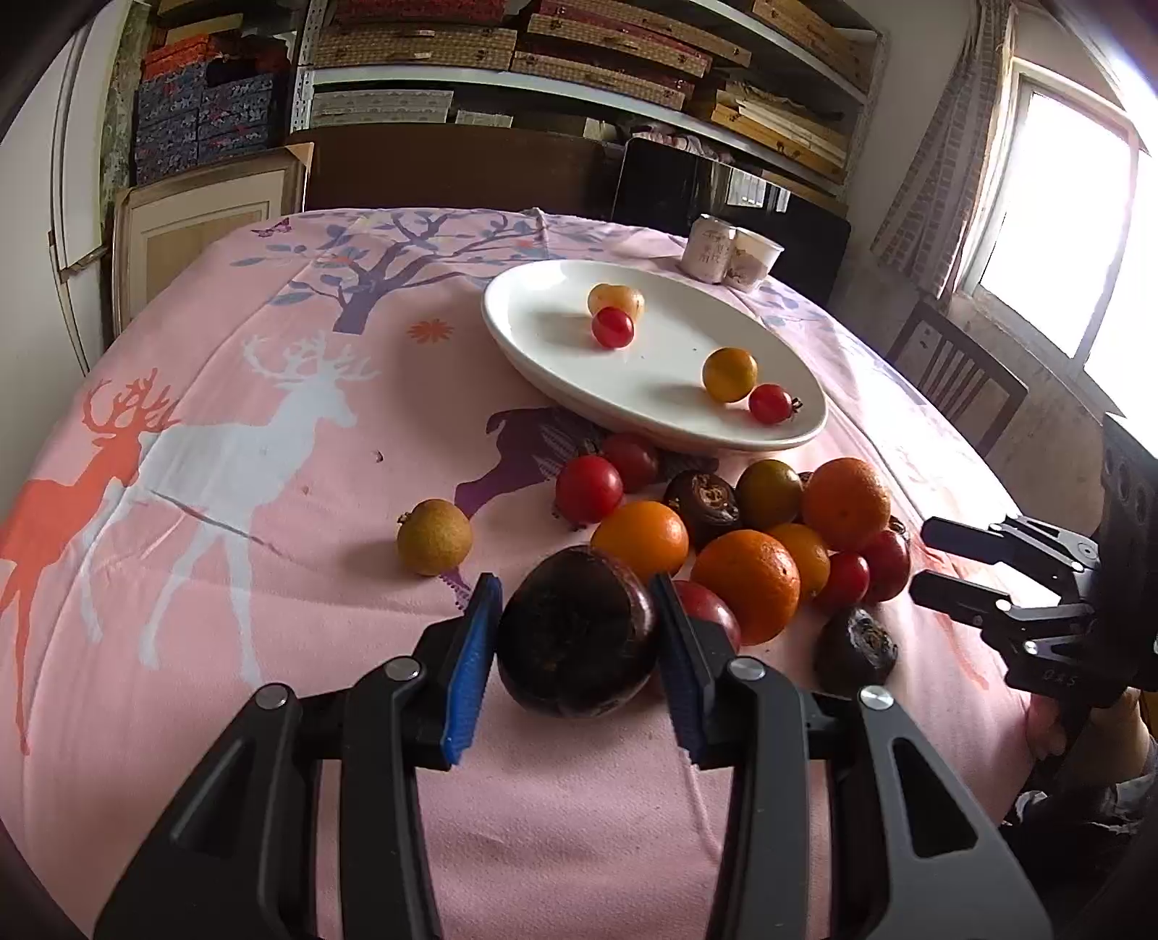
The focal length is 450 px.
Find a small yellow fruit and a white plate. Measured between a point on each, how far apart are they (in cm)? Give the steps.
Small yellow fruit: pixel (436, 540), depth ≈ 15.4 cm
White plate: pixel (645, 386), depth ≈ 28.9 cm
Offset in the image plane ≈ 12.8 cm
Depth offset = 28.9 − 15.4 = 13.5 cm
Distance = √(offset in the image plane² + depth offset²) = √(12.8² + 13.5²) = 18.6 cm
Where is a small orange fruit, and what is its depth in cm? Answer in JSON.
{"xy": [745, 566], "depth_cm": 14.6}
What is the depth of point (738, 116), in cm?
98.7
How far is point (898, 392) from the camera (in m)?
0.439
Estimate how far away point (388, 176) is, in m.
0.917
